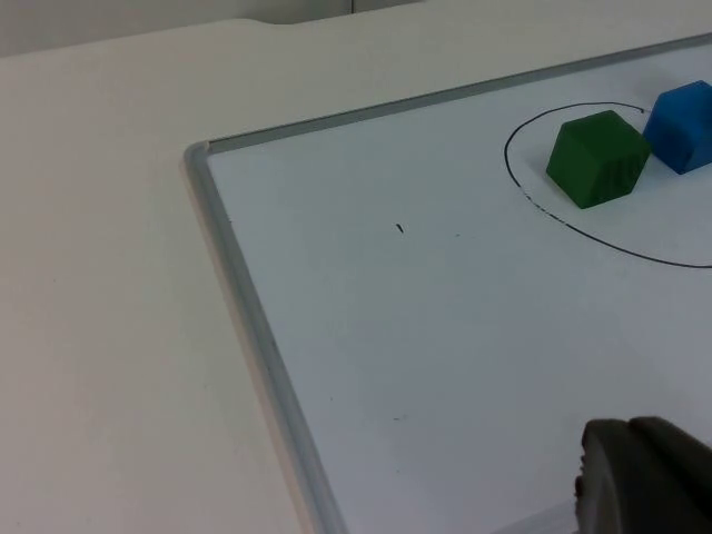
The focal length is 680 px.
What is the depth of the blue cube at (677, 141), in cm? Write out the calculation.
Actual span ≈ 6.6 cm
Edge pixels: (677, 89), (677, 171)
Span in pixels = 171 − 89 = 82 px
Distance = focal length × actual span ÷ span in pixels = 680 × 6.6 ÷ 82 = 54.7 cm
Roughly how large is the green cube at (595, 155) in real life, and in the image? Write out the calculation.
Actual span ≈ 7.9 cm
Edge pixels: (564, 124), (631, 192)
Span in pixels = √((631 − 564)² + (192 − 124)²) = 95 px
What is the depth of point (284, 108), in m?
0.62
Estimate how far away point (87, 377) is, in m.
0.43
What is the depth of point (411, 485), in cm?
39.2
